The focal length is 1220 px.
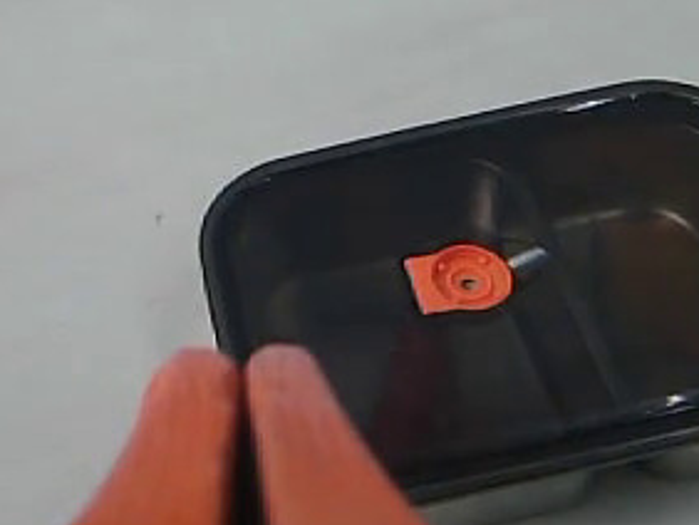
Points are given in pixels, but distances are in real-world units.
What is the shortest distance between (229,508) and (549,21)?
56.4 cm

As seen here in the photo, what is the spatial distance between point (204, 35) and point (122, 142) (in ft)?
0.269

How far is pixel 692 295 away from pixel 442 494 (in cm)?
16.4

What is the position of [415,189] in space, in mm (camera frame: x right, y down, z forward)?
(27, -30, 509)

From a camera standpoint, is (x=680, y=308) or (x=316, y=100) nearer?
(x=680, y=308)

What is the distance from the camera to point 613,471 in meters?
0.479

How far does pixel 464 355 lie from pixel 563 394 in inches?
1.42

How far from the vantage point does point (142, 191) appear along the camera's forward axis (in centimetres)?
56.9

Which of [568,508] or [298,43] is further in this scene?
[298,43]

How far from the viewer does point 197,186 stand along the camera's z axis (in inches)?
22.43

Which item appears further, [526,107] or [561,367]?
[526,107]

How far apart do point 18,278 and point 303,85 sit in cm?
17.1

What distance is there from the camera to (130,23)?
0.640 metres

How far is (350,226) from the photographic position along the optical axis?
0.514 meters

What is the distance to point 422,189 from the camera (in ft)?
1.674

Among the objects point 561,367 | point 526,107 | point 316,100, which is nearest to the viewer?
point 561,367

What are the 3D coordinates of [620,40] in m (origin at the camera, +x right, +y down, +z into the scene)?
(0.135, -0.111, 0.618)

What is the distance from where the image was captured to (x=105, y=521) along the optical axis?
0.086m

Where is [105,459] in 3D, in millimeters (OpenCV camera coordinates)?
(-97, 78, 488)

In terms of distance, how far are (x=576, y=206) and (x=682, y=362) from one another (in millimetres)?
78

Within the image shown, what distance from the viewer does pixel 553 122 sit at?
19.76 inches

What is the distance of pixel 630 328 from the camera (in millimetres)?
503

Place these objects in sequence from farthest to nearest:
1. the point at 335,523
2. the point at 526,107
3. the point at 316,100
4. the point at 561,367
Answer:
1. the point at 316,100
2. the point at 526,107
3. the point at 561,367
4. the point at 335,523
